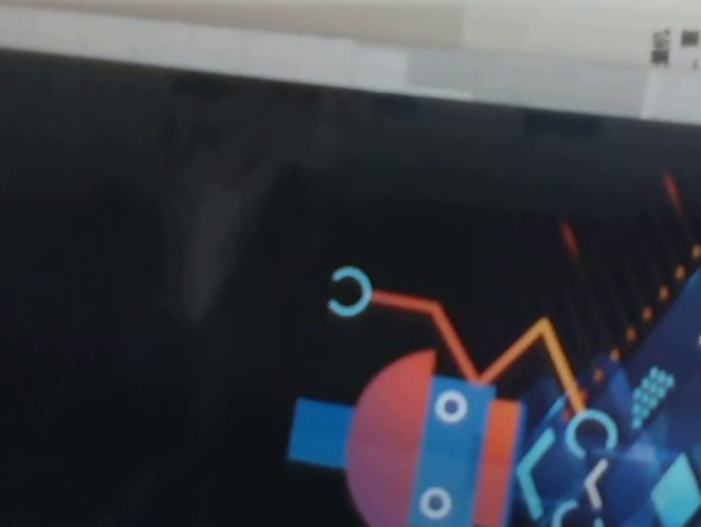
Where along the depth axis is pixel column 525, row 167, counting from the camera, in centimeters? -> 15.1cm
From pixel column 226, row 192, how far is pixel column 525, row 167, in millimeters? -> 42mm
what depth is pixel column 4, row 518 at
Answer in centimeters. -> 16.4cm
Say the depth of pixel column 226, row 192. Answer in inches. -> 6.4in
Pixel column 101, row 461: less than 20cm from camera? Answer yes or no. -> yes
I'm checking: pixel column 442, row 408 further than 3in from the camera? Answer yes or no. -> yes
